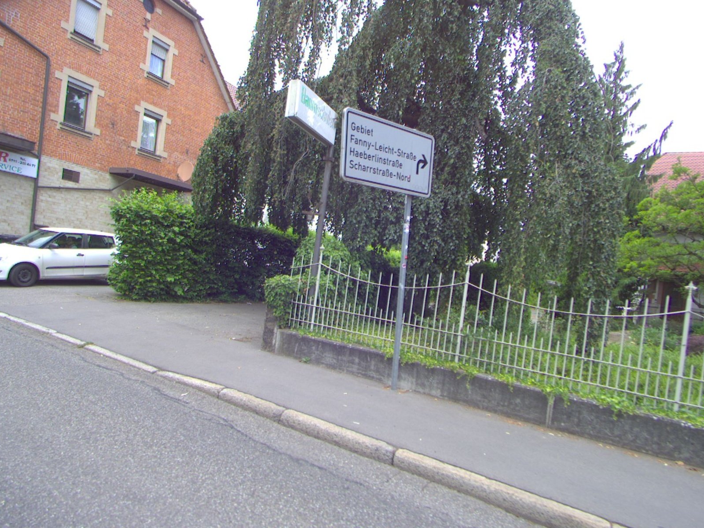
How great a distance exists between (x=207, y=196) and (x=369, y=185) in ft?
19.9

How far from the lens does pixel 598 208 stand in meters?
6.61

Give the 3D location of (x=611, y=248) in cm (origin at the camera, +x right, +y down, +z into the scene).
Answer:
(374, -21, 646)

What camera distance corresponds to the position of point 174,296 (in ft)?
35.7

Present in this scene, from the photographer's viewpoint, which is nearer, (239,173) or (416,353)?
(416,353)

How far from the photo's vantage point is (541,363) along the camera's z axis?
6382mm

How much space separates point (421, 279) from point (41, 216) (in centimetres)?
1321

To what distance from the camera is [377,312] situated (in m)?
10.0

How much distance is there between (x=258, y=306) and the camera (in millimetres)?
12235

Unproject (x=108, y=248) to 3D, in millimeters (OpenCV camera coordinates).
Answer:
(-6812, -420, 11833)

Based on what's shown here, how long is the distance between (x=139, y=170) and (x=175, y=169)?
1750mm

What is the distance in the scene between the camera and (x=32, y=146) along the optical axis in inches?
524

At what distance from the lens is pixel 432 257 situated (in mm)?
8591

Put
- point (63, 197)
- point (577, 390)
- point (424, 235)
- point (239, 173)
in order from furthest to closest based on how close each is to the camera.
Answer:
point (63, 197), point (239, 173), point (424, 235), point (577, 390)

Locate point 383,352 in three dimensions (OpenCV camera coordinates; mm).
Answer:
(431, 1177, 5969)

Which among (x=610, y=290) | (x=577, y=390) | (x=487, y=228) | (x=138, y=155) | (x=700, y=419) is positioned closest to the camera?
(x=700, y=419)

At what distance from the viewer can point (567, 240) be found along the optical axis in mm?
6441

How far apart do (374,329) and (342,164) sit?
544 cm

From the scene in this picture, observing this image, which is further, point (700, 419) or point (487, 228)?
point (487, 228)

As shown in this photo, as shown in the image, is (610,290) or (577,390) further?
(610,290)

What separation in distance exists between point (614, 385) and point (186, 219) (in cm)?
981

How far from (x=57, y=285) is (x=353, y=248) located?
826 cm

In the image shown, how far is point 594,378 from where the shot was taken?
17.0ft
